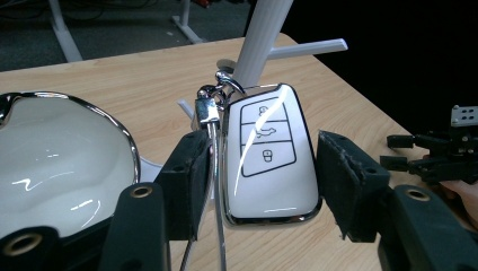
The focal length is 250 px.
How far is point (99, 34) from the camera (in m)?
1.615
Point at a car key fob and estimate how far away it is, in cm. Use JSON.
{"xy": [271, 195], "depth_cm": 8.9}
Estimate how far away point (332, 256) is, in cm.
28.8
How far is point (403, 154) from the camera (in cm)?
45.1
